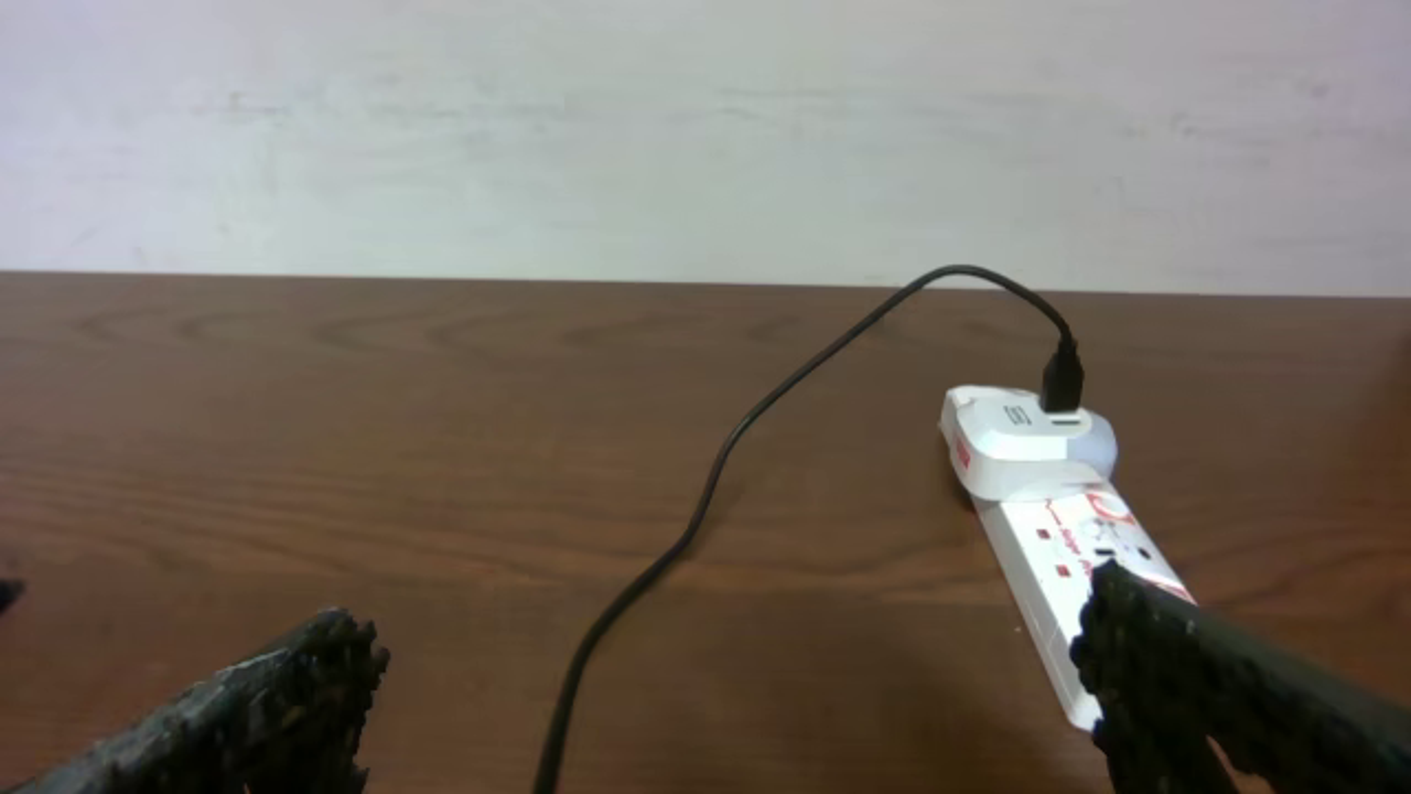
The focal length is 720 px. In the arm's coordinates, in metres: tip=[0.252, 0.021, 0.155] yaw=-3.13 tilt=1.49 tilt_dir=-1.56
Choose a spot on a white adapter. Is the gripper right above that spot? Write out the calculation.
White adapter: pixel (1030, 455)
Spot straight below the gripper: below the picture
Error right in the picture ≈ 0.147 m
Error up in the picture ≈ 0.200 m
Picture right, in the arm's axes = (cos(yaw), sin(yaw)) = (cos(-3.13), sin(-3.13)) = (-1.000, -0.012)
Picture up, in the arm's axes = (-sin(yaw), cos(yaw)) = (0.012, -1.000)
Move = error right · picture right + error up · picture up = 0.147 · (-1.000, -0.012) + 0.200 · (0.012, -1.000) = (-0.145, -0.202) m
Target = tip + move = (0.252, 0.021) + (-0.145, -0.202) = (0.107, -0.181) m
Distance to move = √((-0.145)² + (-0.202)²) = 0.249 m
Lined up (within 0.02 m)? 0.249 ≥ 0.02, so no
